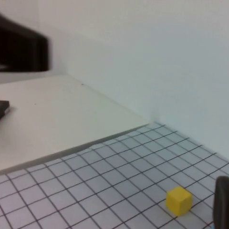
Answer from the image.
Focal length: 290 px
<question>Quick check: width of the yellow cube at [179, 201] in millimeters? Answer in a sentence.</question>
<answer>Edge to edge, the yellow cube at [179, 201] spans 53 millimeters.</answer>
<question>Depth to the yellow cube at [179, 201], please. Measure in millimeters. Answer in a sentence.</question>
<answer>The distance between the lens and the yellow cube at [179, 201] is 515 millimeters.</answer>
